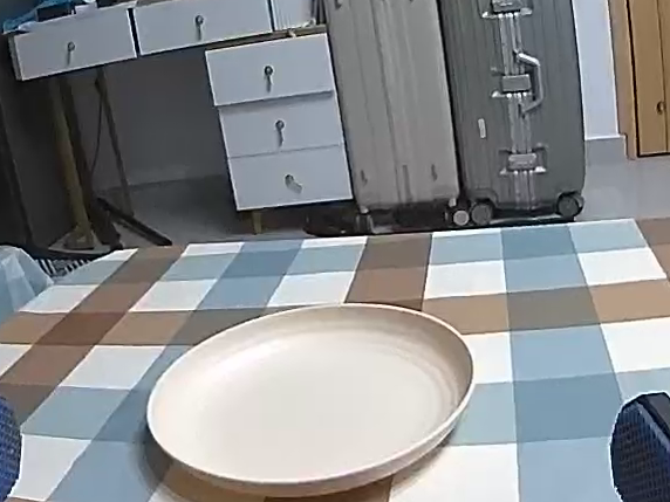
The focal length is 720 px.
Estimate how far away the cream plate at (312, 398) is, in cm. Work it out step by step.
True span ≈ 19.2 cm
Edges: (148, 413), (468, 388)
Span in pixels = sqrt((468 - 148)^2 + (413 - 388)^2) = 321 px
Distance from the camera = focal length * true span / span in pixels = 720 * 19.2 / 321 = 43.1 cm
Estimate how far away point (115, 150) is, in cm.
252.7
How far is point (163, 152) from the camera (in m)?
2.554
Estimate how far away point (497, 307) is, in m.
0.523
